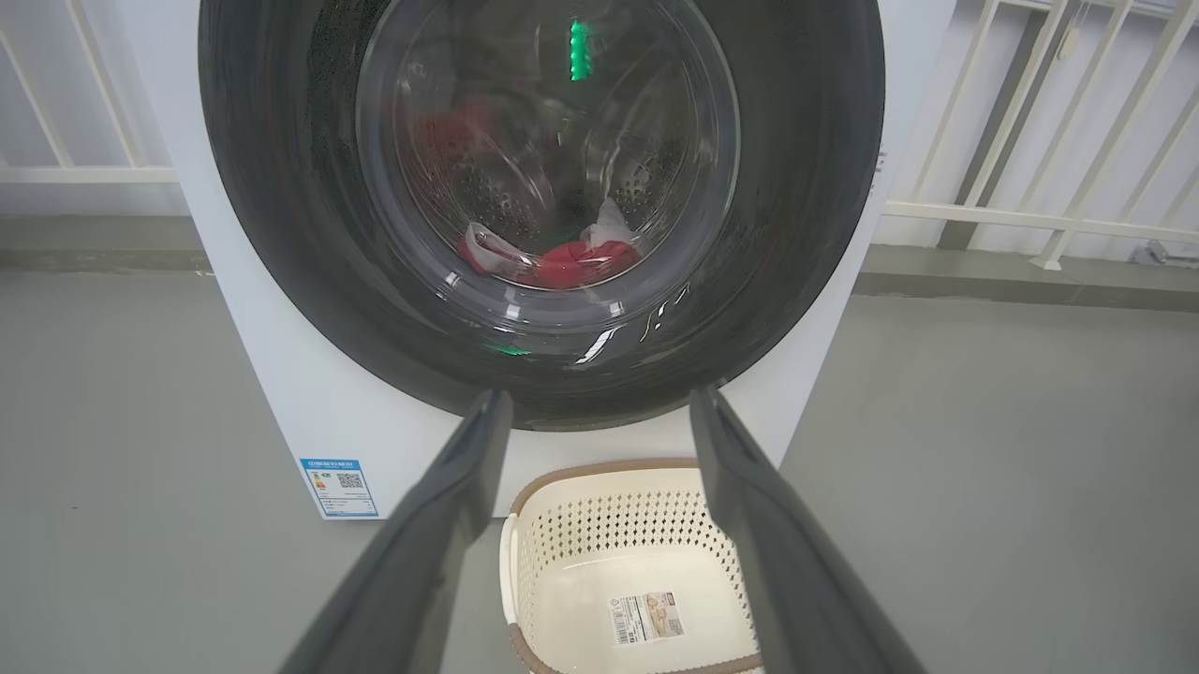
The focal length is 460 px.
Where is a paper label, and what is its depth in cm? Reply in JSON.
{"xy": [647, 621], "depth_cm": 53.2}
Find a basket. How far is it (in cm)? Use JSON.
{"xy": [622, 588], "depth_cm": 56.3}
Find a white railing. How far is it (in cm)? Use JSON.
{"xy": [1068, 223], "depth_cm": 129.0}
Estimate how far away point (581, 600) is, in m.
0.55
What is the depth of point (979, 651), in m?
0.52
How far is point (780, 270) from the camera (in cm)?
38.8
